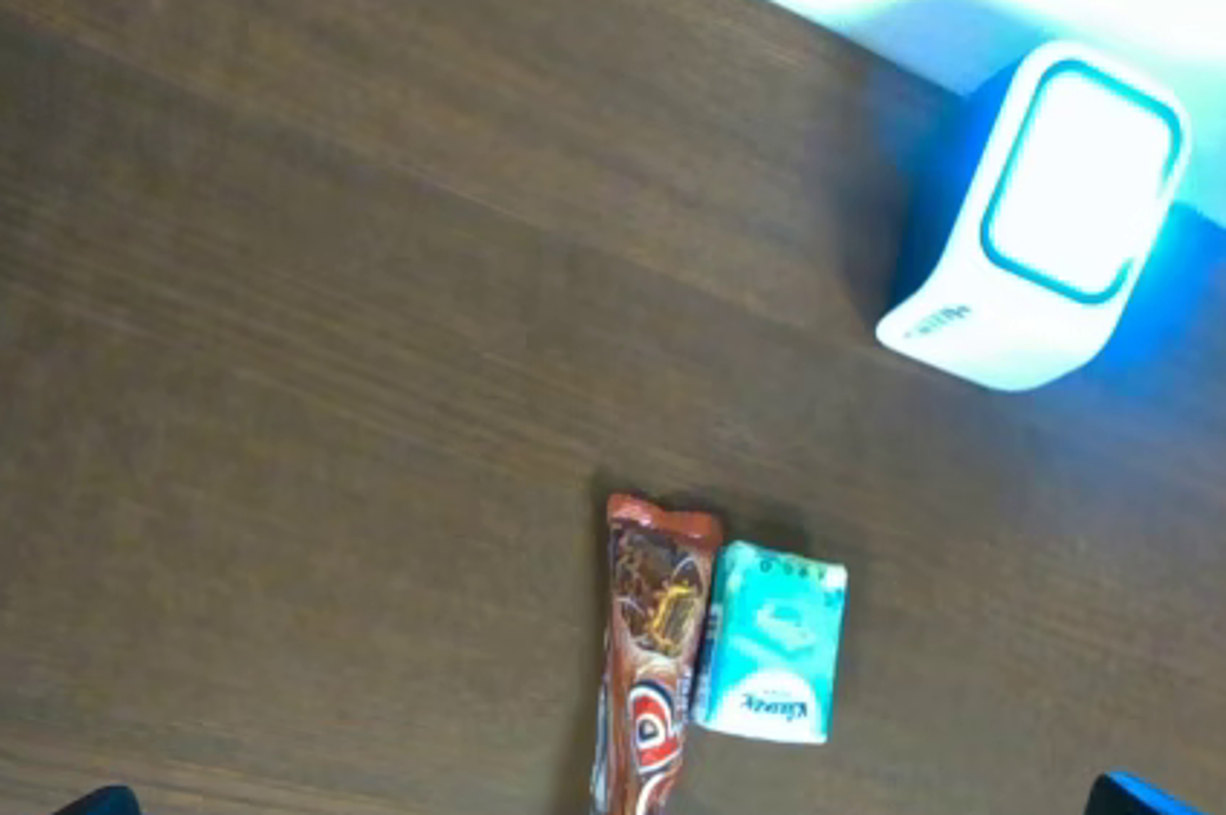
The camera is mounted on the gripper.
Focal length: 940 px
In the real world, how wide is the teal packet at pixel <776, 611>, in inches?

Approximately 2.0 in

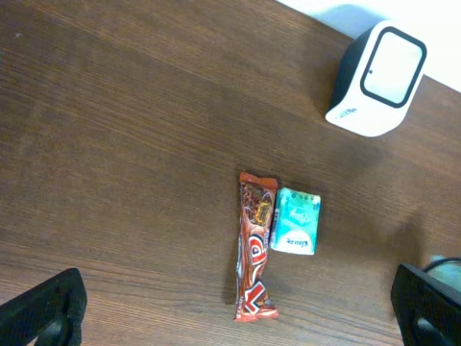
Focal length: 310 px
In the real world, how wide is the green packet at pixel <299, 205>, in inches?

Approximately 2.2 in

